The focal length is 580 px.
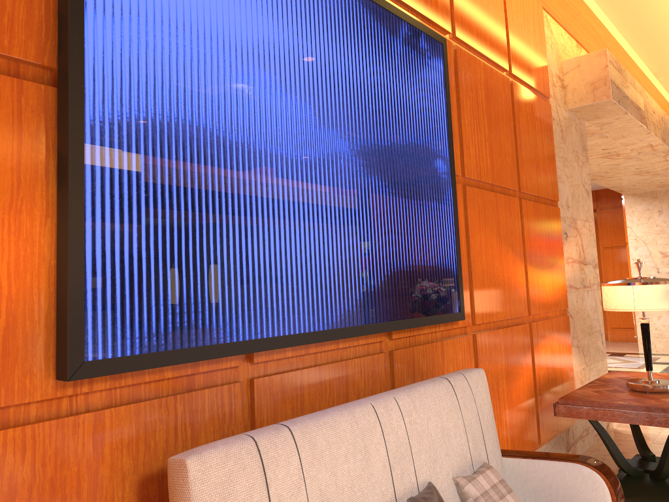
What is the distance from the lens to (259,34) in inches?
76.4

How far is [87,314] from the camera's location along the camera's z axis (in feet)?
4.54

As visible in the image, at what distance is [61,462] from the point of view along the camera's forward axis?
4.44ft

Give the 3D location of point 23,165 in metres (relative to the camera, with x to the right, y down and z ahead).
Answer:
(-0.73, -0.15, 1.35)

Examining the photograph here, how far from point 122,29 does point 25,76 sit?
282 millimetres

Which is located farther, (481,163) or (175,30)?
(481,163)

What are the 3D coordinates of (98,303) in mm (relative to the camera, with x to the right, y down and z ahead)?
(-574, 184, 1407)

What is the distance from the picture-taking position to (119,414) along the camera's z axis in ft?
4.84

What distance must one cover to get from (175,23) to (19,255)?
79 centimetres

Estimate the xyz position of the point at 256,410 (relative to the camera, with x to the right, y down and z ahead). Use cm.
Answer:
(-25, 58, 183)

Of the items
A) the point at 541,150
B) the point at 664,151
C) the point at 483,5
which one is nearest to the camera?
the point at 483,5

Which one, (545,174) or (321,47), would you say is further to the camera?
(545,174)

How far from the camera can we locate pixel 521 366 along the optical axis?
3493mm

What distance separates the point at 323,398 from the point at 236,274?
0.63 m

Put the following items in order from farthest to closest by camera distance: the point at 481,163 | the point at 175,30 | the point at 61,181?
the point at 481,163 → the point at 175,30 → the point at 61,181

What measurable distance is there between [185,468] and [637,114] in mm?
5436

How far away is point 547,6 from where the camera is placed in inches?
186

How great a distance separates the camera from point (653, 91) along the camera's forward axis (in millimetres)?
8161

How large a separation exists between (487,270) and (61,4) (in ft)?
8.23

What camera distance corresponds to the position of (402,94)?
263cm

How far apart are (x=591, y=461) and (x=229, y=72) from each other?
2025 mm

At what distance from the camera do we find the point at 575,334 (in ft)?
14.7

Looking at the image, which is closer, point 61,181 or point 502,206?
point 61,181
